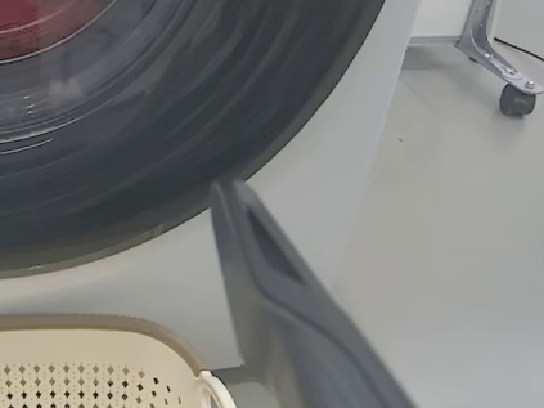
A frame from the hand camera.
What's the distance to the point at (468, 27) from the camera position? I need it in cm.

approximately 119.5 cm

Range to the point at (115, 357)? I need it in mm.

approximately 457 mm

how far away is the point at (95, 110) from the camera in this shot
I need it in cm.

approximately 36.2 cm

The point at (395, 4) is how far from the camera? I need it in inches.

approximately 14.8 in

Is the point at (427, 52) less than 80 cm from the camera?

no

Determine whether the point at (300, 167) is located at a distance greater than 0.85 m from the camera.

no

